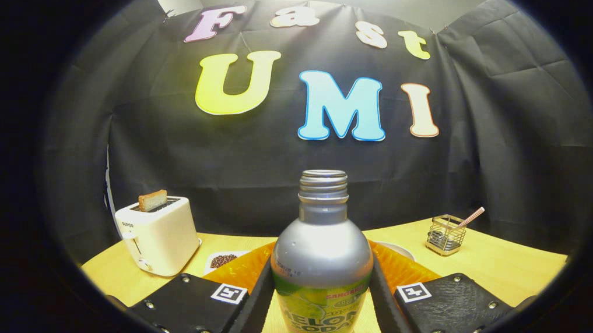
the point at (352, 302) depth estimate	8cm
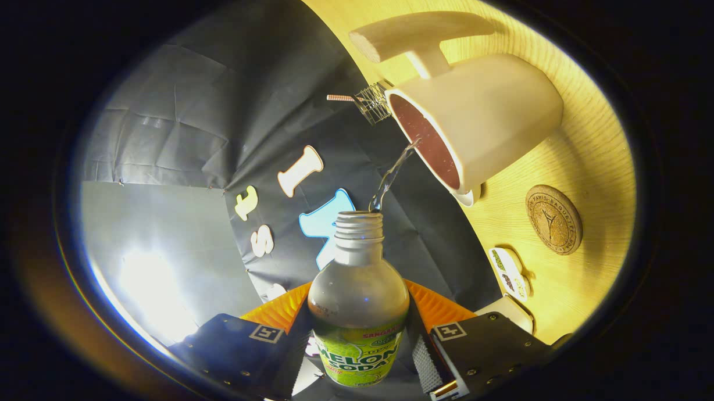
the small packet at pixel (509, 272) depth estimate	24cm
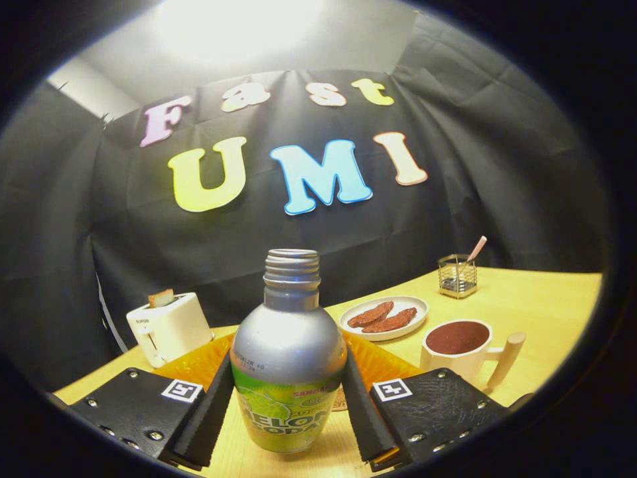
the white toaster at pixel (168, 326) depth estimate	29cm
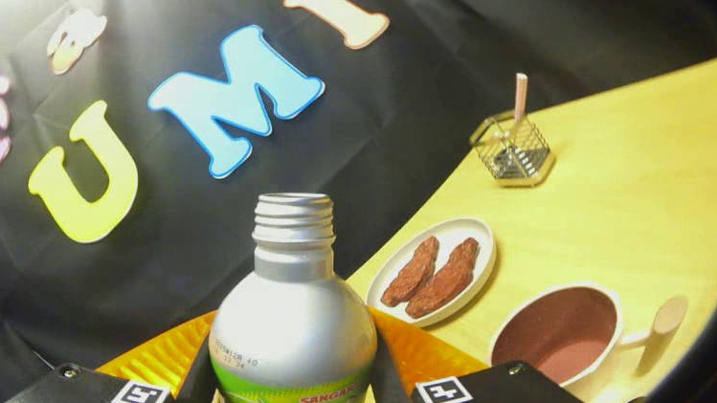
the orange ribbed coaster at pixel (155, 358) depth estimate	8cm
